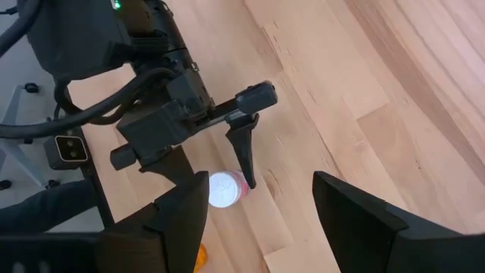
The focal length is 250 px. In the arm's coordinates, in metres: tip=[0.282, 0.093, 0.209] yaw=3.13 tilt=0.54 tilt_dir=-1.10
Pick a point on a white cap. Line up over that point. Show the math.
White cap: pixel (224, 193)
Spot straight below the gripper: (295, 170)
Error right in the picture ≈ -0.070 m
Error up in the picture ≈ -0.024 m
Picture right, in the arm's axes = (cos(yaw), sin(yaw)) = (cos(3.13), sin(3.13)) = (-1.000, 0.012)
Picture up, in the arm's axes = (-sin(yaw), cos(yaw)) = (-0.012, -1.000)
Move = error right * picture right + error up * picture up = -0.070 * (-1.000, 0.012) + (-0.024) * (-0.012, -1.000) = (0.070, 0.023) m
Target = tip + move = (0.282, 0.093) + (0.070, 0.023) = (0.352, 0.116) m
Distance to move = sqrt(0.070^2 + 0.023^2) = 0.074 m
Lined up already (within 0.02 m)? 0.074 >= 0.02, so no
